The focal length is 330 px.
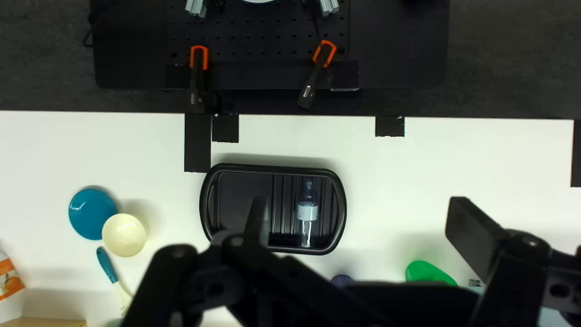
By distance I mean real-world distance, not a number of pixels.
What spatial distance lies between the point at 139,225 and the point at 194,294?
0.57 metres

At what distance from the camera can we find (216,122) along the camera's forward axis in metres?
0.60

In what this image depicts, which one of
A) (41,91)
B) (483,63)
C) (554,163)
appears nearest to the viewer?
(554,163)

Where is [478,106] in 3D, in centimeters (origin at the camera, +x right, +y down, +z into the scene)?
(70.6, -21.9, 126.0)

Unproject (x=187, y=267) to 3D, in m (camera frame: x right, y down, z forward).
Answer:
(-0.031, 0.031, 0.100)

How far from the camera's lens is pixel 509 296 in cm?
8.0

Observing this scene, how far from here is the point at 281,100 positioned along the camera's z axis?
59.9 centimetres

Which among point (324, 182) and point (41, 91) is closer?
point (324, 182)

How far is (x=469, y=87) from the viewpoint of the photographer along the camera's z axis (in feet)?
4.11

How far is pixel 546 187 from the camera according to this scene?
567 mm

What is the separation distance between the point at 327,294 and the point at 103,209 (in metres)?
0.67

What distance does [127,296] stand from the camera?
655 millimetres

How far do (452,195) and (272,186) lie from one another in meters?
0.32

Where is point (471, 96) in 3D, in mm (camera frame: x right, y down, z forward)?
(677, -254, 1256)

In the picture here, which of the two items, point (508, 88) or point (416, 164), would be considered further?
point (508, 88)

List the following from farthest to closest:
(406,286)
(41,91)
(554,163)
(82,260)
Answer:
(41,91) > (82,260) > (554,163) > (406,286)

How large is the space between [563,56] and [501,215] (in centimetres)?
100.1

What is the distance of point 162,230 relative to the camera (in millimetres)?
638

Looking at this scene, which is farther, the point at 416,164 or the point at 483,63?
the point at 483,63

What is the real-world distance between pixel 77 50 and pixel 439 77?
1.52m

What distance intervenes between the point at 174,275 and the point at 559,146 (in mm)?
666

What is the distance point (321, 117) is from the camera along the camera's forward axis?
58.2cm

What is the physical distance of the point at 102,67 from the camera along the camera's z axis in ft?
1.95
